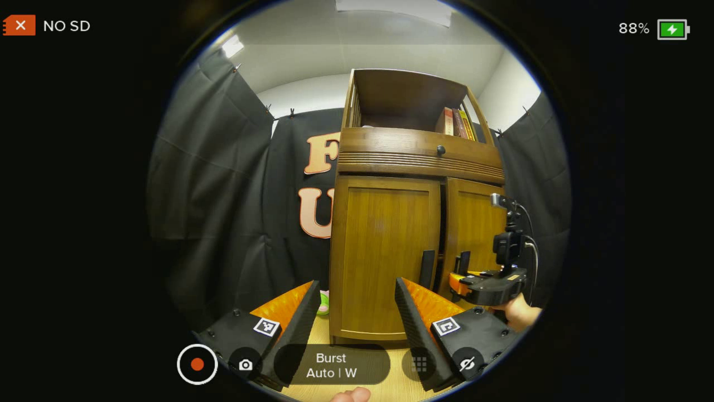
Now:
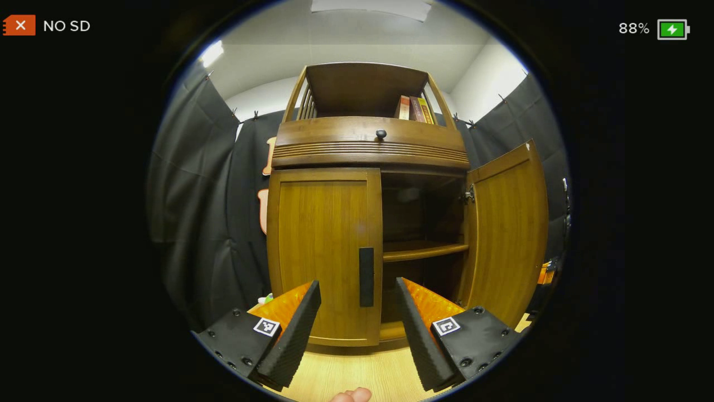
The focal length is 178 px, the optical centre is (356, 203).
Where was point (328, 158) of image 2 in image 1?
[393, 169]
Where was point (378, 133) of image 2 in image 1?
[438, 149]
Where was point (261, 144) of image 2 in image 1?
[300, 143]
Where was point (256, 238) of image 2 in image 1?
[293, 234]
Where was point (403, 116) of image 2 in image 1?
[448, 128]
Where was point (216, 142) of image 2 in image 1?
[250, 137]
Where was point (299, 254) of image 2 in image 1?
[365, 255]
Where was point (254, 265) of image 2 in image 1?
[287, 261]
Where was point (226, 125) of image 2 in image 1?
[260, 121]
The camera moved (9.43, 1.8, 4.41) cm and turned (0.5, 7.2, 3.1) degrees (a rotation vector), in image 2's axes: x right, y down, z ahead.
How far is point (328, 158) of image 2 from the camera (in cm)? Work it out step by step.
In image 1: (393, 169)
Lens distortion: too large to triangulate
Estimated depth ≈ 36.3 cm
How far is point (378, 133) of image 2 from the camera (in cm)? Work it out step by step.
In image 1: (438, 149)
Lens distortion: too large to triangulate
Estimated depth ≈ 36.2 cm
